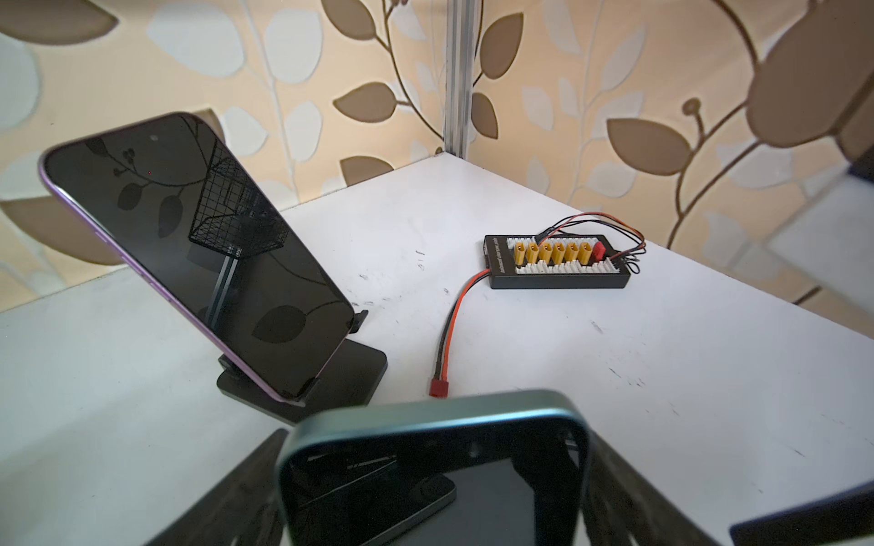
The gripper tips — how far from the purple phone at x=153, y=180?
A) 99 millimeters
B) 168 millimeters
B)
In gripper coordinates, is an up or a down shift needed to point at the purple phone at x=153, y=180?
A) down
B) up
B)
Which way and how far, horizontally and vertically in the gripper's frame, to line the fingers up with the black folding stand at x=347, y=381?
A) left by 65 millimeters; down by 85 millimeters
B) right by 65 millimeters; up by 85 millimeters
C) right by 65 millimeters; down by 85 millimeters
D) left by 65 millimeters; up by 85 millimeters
A)
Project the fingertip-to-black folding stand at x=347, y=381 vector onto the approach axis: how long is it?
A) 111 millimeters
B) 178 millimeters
A)
